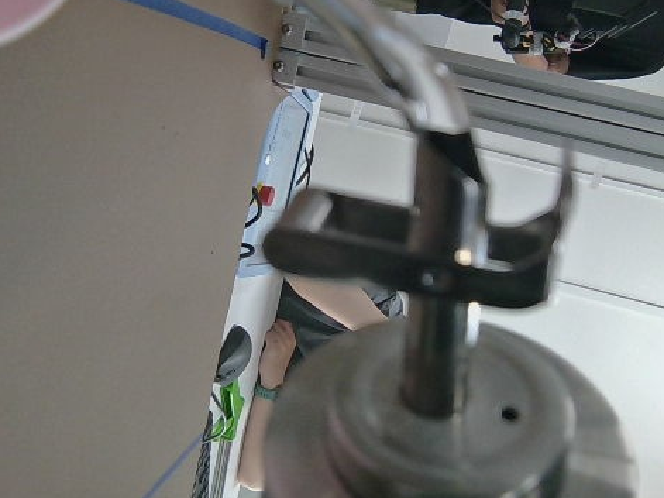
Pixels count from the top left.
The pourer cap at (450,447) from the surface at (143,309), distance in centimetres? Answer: 34.7
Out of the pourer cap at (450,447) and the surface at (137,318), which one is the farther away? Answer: surface at (137,318)
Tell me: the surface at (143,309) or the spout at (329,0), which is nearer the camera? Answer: spout at (329,0)
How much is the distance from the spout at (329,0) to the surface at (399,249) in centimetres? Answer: 7.5
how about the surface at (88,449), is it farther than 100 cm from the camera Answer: No.
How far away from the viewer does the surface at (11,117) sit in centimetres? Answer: 28.0
